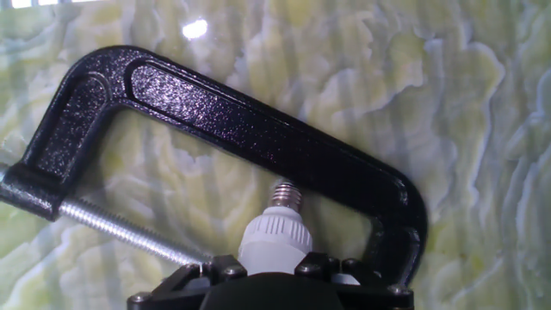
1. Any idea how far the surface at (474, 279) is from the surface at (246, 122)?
24 centimeters
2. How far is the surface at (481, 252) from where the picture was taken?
34 centimeters
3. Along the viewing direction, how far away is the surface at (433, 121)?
33 centimeters
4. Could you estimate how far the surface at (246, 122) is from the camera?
29 centimeters
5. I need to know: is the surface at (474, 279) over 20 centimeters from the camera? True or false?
true
